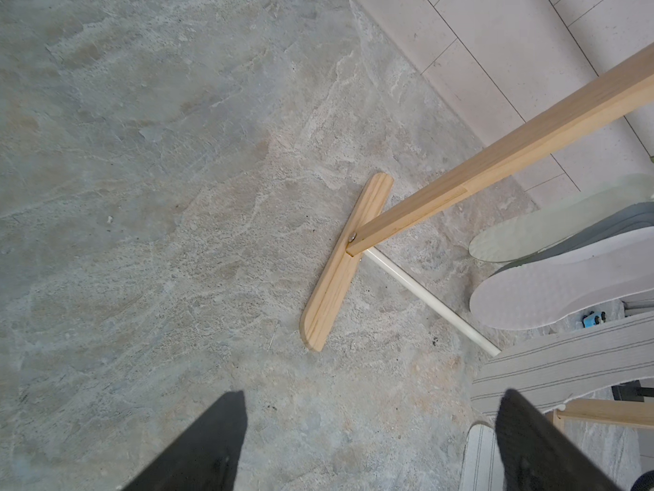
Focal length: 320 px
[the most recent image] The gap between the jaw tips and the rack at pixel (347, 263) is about 9.8 in.
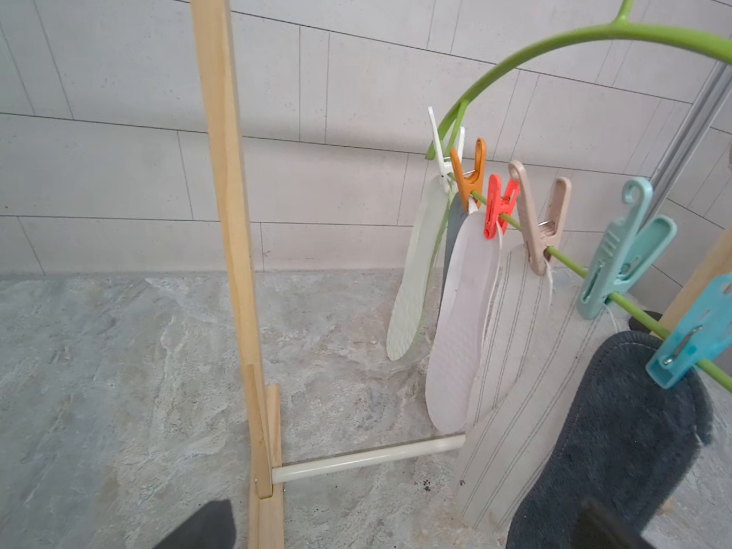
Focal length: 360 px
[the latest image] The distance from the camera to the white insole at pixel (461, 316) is 13.3 in.
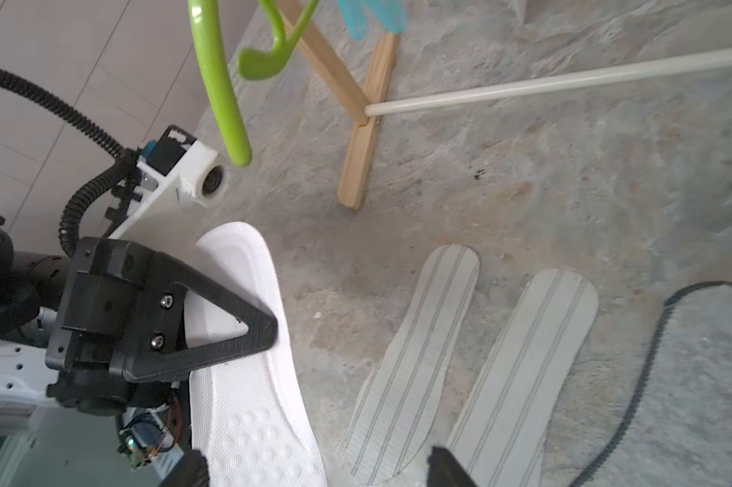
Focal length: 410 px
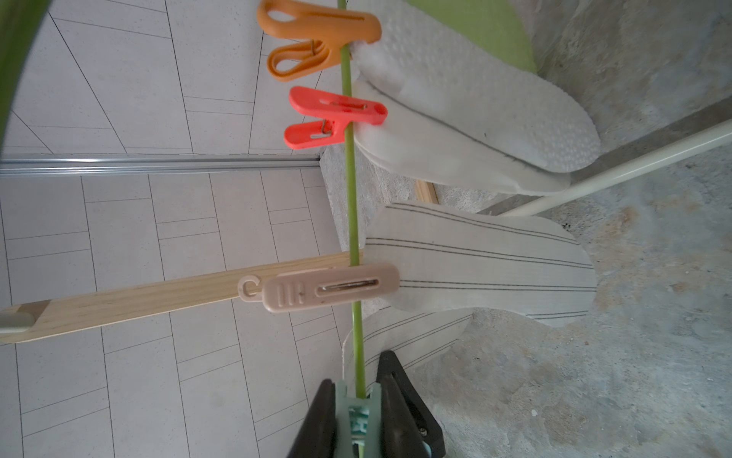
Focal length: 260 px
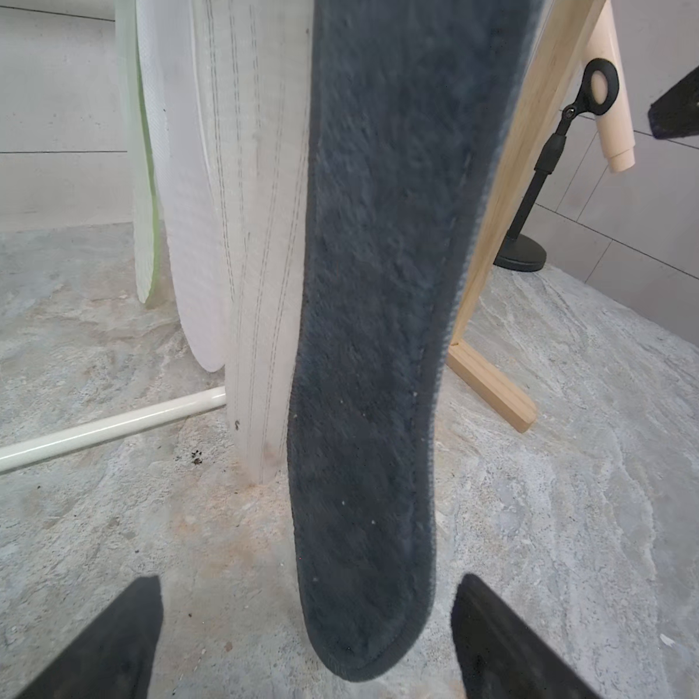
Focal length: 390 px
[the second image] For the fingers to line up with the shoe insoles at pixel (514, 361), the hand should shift 3.4 in right.
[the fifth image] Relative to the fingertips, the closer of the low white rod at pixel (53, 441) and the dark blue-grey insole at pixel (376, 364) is the dark blue-grey insole.
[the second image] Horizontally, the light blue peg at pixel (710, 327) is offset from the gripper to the right.
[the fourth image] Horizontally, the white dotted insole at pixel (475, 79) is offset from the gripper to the right.
